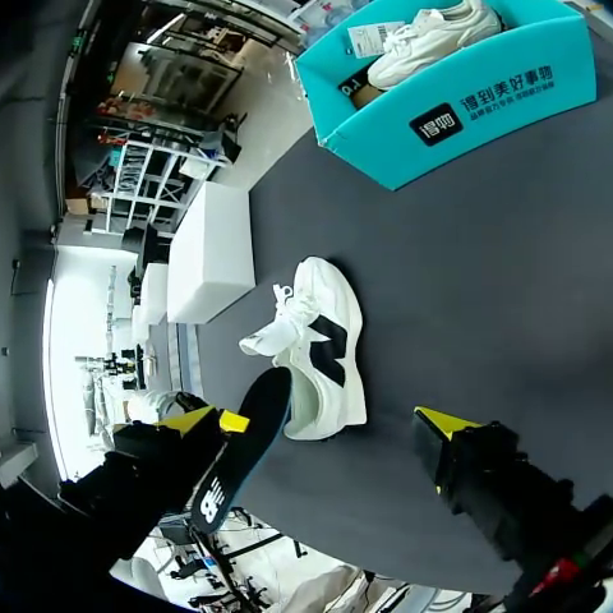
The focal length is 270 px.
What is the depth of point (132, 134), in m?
2.06
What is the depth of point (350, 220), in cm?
43.7
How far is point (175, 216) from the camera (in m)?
4.12
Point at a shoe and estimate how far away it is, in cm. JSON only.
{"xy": [310, 339], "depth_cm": 37.4}
